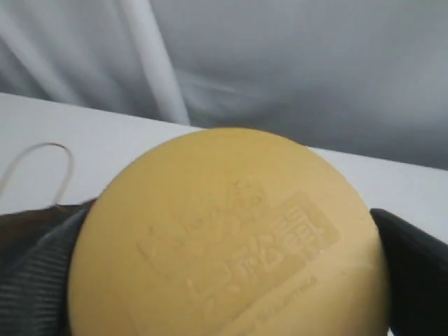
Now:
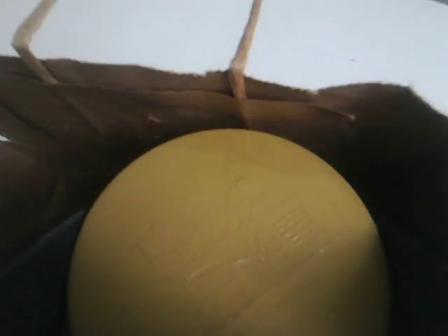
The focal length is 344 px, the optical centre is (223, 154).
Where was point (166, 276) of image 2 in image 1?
moved
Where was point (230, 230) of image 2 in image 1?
moved
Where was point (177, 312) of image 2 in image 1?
on the gripper
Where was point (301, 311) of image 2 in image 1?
on the gripper
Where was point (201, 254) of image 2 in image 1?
moved
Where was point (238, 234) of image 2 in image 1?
moved
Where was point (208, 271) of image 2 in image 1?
moved
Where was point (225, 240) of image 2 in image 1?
moved
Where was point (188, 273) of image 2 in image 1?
moved
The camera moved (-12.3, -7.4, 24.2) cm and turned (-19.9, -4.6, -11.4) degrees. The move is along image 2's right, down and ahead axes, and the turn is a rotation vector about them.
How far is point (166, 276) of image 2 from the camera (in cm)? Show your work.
In image 1: it moved, so can't triangulate
Estimated depth ≈ 7.2 cm
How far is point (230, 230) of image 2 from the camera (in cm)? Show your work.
In image 1: it moved, so can't triangulate
Estimated depth ≈ 7.8 cm
